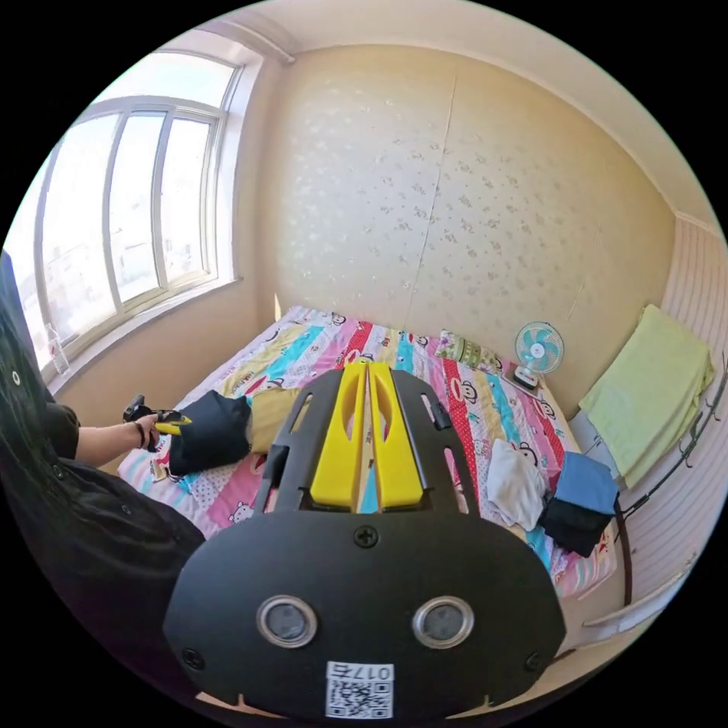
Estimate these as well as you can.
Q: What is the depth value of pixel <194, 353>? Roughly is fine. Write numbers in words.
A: one hundred forty-nine centimetres
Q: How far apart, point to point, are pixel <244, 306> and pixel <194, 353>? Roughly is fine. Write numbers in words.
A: sixty-nine centimetres
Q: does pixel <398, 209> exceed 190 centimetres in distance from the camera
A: no
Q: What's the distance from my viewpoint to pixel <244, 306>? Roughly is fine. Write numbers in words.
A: one hundred ninety-three centimetres
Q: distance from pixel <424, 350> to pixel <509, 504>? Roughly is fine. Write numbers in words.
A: one hundred twenty-seven centimetres
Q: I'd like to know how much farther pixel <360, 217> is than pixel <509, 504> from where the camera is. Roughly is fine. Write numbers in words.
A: eighty-six centimetres
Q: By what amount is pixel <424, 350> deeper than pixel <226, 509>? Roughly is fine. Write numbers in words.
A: one hundred thirteen centimetres
